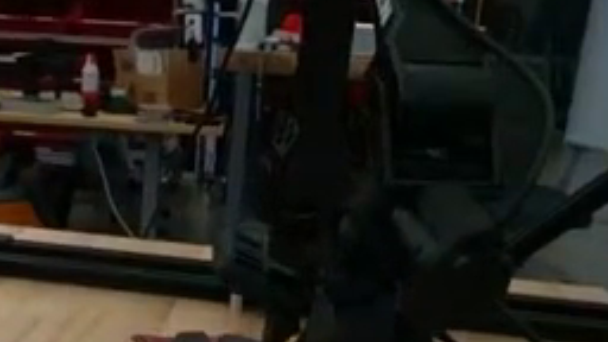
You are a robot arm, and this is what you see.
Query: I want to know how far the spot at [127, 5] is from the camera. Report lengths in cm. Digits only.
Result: 443.0
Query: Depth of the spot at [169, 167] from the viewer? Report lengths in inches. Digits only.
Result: 138.0
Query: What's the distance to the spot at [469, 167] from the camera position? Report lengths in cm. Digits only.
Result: 50.9
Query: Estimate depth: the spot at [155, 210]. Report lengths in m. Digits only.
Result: 3.384
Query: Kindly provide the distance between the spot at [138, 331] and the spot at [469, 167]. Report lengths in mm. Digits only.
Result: 386
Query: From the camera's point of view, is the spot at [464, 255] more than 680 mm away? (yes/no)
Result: No
